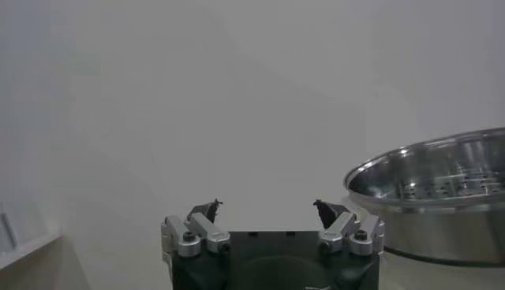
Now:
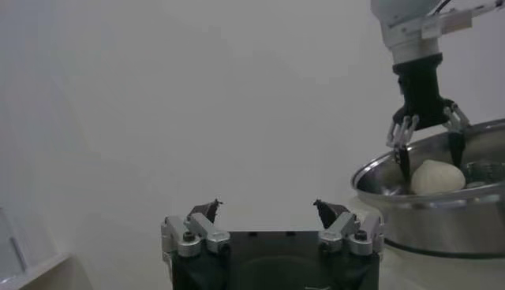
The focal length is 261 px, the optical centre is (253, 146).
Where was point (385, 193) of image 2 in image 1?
[377, 195]
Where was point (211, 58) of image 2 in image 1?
[212, 47]
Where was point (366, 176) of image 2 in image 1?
[359, 176]
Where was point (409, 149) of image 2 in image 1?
[403, 152]
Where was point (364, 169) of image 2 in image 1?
[358, 170]
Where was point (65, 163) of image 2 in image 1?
[60, 144]
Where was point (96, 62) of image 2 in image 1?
[96, 43]
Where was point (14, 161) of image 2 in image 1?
[8, 139]
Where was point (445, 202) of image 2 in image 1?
[435, 208]
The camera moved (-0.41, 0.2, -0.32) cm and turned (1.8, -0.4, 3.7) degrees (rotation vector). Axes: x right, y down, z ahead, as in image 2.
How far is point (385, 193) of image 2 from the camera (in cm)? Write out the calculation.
Same point in image 1: (377, 195)
Lens distortion: small
Corrected for the turn = (377, 195) rotated by (-1.8, 0.4, -3.7) degrees = (383, 195)
Parallax in x = 383 - 385 = -2 px, too small to triangulate
Estimated depth: about 44.8 cm
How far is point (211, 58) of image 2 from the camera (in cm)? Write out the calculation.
Same point in image 1: (212, 47)
Lens distortion: small
Corrected for the turn = (212, 47) rotated by (-1.8, 0.4, -3.7) degrees = (208, 59)
Parallax in x = 208 - 211 = -3 px, too small to triangulate
Estimated depth: about 63.6 cm
